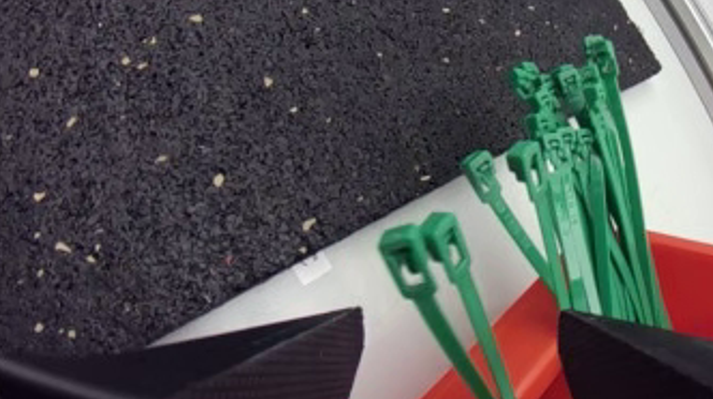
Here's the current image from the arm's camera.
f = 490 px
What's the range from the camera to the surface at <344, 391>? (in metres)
0.106 metres
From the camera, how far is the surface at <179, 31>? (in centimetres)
18.7 centimetres
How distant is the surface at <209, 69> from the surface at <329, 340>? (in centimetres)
13.3 centimetres
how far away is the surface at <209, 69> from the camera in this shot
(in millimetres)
188 millimetres
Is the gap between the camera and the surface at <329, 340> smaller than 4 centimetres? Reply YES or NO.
NO
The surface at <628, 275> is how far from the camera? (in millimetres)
157 millimetres
